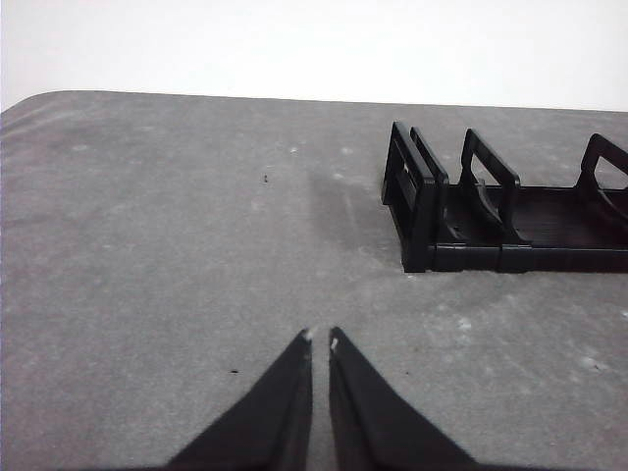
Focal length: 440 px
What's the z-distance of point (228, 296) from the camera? ~30.9 cm
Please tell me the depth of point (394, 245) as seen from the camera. ~37.3 cm
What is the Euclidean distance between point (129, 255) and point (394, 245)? ~21.1 cm
